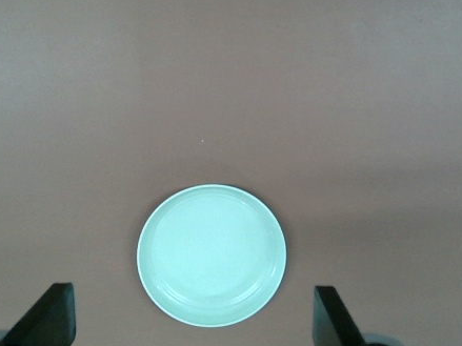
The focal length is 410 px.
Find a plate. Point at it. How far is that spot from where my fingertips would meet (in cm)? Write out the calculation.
Where the fingertips would meet: at (197, 294), depth ≈ 16.4 cm
Plate: at (212, 244), depth ≈ 56.0 cm
Forward = object depth - fingertip depth = 56.0 - 16.4 = 39.6 cm
Right of the fingertips ≈ -0.7 cm
Down from the fingertips ≈ 7.5 cm
Straight-line distance = √(forward² + right² + down²) = √(39.6² + (-0.7)² + 7.5²) = 40.3 cm
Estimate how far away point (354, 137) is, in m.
0.552
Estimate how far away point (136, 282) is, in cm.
56.5
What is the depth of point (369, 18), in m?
0.534
